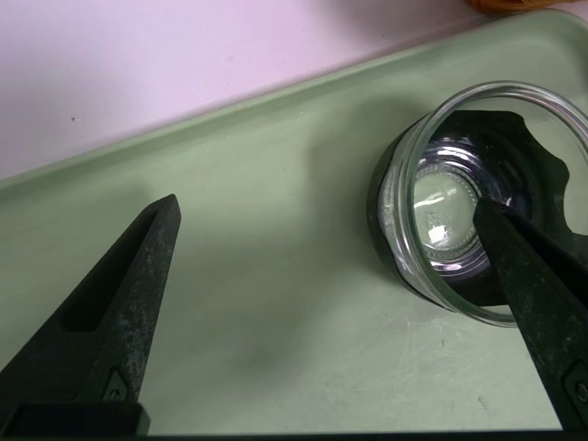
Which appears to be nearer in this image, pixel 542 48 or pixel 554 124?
pixel 554 124

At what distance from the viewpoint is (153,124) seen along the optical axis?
16.1 centimetres

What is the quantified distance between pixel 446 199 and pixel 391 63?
0.207ft

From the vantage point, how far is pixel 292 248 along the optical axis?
163 mm

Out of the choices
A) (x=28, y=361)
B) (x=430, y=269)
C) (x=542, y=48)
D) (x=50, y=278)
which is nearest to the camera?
(x=28, y=361)

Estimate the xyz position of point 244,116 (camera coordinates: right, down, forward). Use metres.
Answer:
(-0.020, -0.042, 0.161)

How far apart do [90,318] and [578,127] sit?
0.155 m

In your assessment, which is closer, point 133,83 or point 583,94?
point 133,83

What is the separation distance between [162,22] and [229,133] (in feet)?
0.183

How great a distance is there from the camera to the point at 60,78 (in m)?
0.159

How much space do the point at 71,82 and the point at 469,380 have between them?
0.682 ft

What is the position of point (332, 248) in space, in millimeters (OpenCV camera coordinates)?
(16, 12, 165)

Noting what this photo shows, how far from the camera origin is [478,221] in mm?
119

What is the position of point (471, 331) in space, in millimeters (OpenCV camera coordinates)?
(78, 48, 171)

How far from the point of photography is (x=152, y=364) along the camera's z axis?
15.3 cm

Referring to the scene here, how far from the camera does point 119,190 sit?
15.6cm

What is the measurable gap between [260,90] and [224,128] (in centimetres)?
2.3

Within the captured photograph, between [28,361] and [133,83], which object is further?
[133,83]

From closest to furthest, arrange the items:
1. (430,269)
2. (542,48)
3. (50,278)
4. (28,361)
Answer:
(28,361)
(430,269)
(50,278)
(542,48)

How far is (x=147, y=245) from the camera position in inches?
3.87

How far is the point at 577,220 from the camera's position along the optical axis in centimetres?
13.6

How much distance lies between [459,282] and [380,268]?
32 mm

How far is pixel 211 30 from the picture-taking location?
16.7cm
